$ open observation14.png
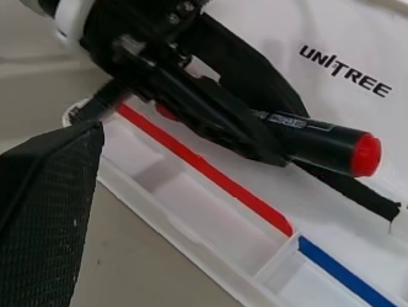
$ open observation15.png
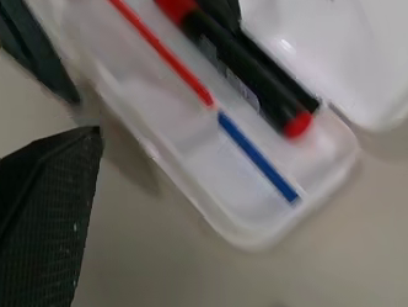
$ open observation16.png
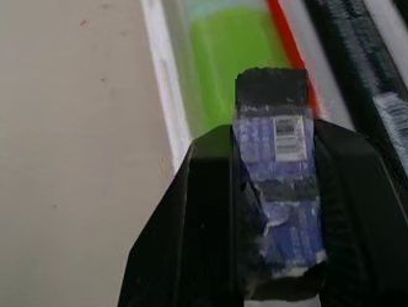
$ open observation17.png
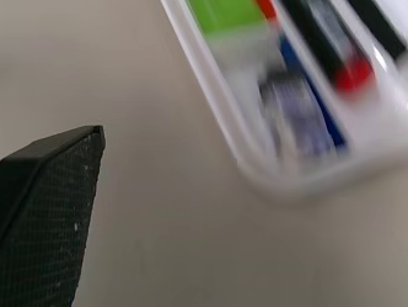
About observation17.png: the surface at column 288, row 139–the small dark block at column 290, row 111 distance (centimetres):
1.2
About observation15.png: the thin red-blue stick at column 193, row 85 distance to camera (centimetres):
25.6
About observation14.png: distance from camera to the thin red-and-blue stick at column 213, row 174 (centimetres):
25.6
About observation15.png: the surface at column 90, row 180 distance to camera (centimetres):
10.0
